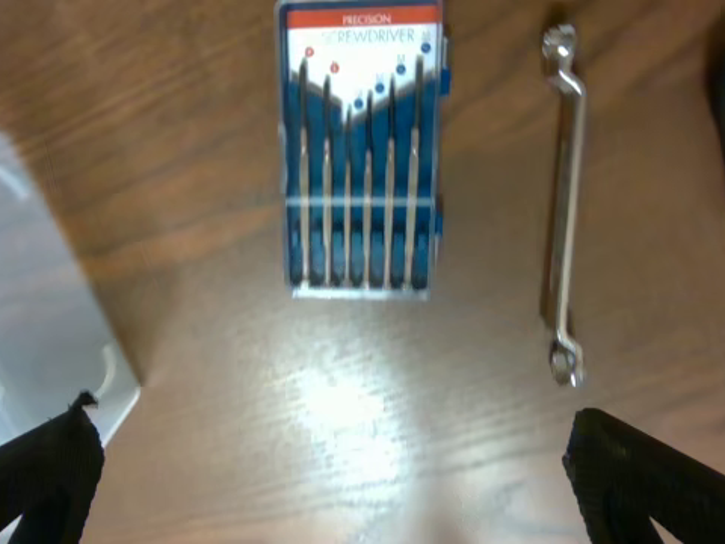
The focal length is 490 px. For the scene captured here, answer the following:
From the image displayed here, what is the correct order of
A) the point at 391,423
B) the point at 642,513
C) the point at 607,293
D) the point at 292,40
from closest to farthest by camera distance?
the point at 642,513
the point at 292,40
the point at 607,293
the point at 391,423

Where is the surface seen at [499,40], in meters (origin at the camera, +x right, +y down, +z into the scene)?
(0.059, -0.100, 0.214)

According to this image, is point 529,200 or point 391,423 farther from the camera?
point 391,423

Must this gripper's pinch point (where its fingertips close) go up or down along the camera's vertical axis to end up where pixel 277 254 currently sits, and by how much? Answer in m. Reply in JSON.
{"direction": "up", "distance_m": 0.043}

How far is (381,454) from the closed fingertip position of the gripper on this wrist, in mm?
198

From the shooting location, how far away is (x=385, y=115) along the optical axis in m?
0.221

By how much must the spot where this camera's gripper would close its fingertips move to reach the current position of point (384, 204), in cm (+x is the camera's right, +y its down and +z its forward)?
(1.6, -6.6, 13.5)

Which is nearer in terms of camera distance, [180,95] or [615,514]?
[615,514]

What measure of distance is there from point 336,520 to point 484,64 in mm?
263

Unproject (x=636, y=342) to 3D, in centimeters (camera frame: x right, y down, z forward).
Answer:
(13.5, 3.5, 25.1)

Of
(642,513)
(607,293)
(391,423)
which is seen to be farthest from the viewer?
(391,423)

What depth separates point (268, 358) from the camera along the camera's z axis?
10.47 inches

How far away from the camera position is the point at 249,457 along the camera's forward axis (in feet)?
0.937

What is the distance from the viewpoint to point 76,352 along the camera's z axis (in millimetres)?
271

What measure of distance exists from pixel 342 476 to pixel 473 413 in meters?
0.086

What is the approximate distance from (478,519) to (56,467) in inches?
10.39

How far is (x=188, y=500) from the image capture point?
29.8 cm

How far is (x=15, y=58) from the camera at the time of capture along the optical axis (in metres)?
0.225

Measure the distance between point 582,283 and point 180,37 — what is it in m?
0.223

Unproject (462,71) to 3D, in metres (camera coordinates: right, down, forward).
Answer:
(0.044, -0.088, 0.219)

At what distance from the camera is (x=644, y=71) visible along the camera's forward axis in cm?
21.5

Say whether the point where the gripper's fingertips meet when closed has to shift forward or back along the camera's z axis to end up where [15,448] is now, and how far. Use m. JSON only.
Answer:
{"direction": "back", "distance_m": 0.022}

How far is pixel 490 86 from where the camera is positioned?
0.722 ft

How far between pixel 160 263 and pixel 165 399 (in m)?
0.083

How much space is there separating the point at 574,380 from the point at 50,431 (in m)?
0.243

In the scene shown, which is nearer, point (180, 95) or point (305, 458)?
point (180, 95)

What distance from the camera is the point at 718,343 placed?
249 millimetres
